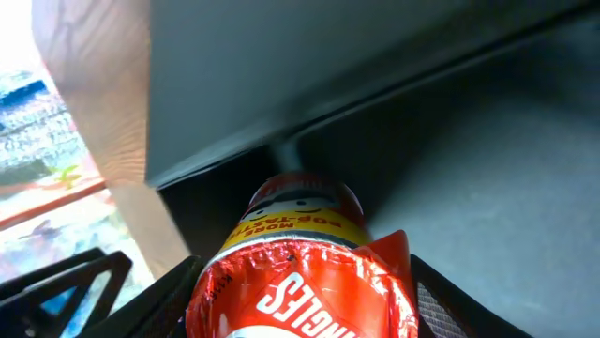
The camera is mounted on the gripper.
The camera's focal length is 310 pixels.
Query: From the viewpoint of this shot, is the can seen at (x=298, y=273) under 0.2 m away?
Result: yes
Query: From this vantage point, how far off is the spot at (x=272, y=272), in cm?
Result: about 7.4 cm
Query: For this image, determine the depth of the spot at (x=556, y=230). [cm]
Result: about 10.9 cm
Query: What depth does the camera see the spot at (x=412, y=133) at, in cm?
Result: about 13.4 cm
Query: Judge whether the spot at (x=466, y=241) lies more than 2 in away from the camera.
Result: yes
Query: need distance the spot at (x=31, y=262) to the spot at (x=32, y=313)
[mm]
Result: about 933 mm
